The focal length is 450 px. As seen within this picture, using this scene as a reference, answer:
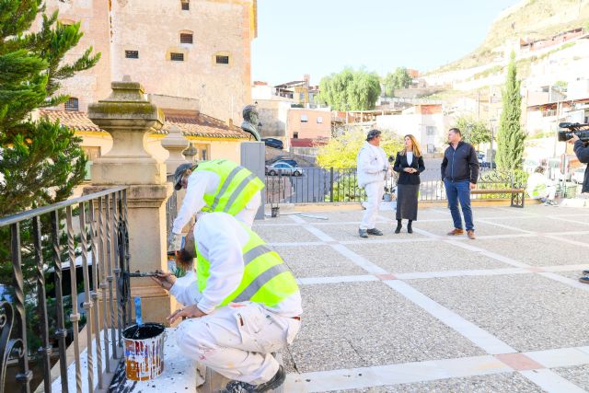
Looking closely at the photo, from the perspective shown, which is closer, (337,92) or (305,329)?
(305,329)

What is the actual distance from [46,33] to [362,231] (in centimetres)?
555

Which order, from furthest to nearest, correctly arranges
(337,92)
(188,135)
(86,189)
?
(337,92)
(188,135)
(86,189)

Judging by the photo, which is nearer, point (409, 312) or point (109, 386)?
point (109, 386)

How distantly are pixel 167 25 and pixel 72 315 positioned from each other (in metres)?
34.8

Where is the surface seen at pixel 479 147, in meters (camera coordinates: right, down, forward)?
(23.03, -6.06, 55.91)

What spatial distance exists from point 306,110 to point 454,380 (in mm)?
51874

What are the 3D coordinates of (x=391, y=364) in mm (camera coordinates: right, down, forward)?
(666, 1149, 3088)

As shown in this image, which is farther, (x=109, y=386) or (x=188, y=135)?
(x=188, y=135)

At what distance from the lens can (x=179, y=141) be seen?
622 centimetres

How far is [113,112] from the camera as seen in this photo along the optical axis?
284 cm

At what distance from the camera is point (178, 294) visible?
278 cm

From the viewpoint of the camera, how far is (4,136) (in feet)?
19.0

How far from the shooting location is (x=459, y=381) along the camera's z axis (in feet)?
9.31

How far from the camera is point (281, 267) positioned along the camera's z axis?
2.38 meters

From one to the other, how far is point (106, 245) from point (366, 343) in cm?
201

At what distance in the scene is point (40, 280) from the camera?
64.1 inches

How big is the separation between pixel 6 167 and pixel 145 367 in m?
4.53

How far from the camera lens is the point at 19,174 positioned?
5754 millimetres

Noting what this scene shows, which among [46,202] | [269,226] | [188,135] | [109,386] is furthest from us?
[188,135]

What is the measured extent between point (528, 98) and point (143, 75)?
45.4 meters

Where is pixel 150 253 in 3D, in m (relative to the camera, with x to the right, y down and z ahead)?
(-0.98, 0.39, 3.05)

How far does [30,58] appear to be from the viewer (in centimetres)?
473
